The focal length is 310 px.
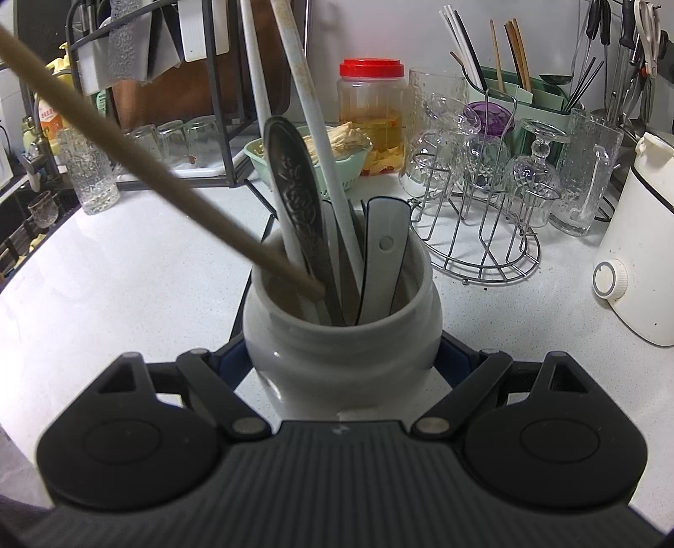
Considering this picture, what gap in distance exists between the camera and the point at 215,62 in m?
0.308

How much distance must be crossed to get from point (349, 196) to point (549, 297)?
10.50 inches

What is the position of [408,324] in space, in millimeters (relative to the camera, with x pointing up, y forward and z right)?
(-19, 88, 20)

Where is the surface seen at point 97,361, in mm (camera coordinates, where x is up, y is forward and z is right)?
(-89, 201, -213)

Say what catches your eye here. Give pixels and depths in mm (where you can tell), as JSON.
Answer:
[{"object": "white black-edged spoon", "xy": [386, 261], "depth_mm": 112}, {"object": "white jar", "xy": [337, 362], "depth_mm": 86}, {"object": "embossed metal spoon", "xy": [294, 189], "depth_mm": 96}, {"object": "tan stick", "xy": [147, 168]}]

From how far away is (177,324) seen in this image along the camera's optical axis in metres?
0.239

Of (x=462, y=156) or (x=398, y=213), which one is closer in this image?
(x=398, y=213)

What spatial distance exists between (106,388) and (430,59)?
527 millimetres

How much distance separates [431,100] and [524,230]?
19.7cm

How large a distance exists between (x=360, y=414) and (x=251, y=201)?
1.144 feet

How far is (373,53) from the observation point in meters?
0.414

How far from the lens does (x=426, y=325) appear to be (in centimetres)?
9.4

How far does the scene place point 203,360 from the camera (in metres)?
0.085

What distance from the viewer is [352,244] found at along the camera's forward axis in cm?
11.2

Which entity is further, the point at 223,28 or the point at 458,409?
the point at 223,28

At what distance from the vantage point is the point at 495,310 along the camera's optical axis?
0.248 meters

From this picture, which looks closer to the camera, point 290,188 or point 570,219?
point 290,188

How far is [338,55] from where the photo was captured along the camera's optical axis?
0.426 m
